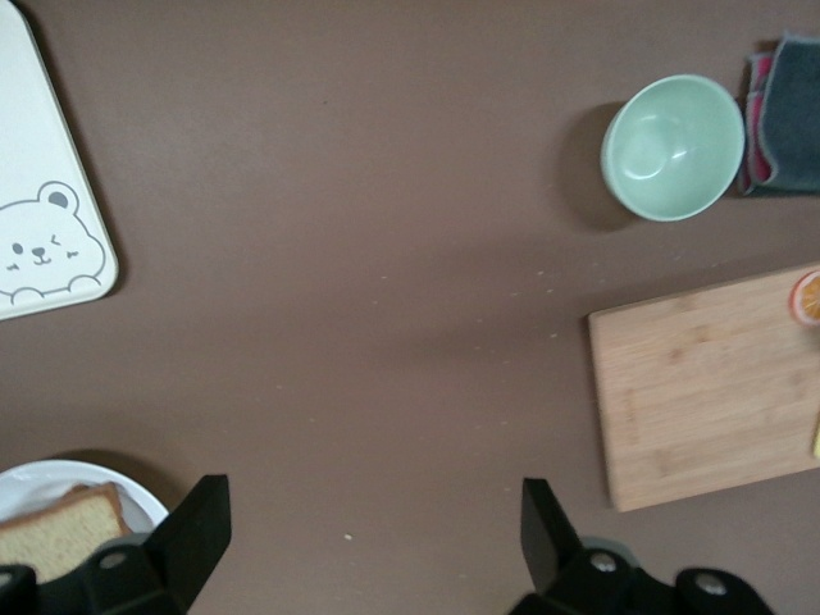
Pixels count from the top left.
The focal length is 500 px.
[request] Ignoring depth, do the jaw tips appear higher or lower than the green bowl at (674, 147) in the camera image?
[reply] lower
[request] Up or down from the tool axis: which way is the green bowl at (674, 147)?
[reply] up
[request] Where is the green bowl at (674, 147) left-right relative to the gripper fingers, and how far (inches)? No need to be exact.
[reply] right: 10 in
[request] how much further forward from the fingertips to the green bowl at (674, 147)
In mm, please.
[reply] 317 mm
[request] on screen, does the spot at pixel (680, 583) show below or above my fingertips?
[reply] below
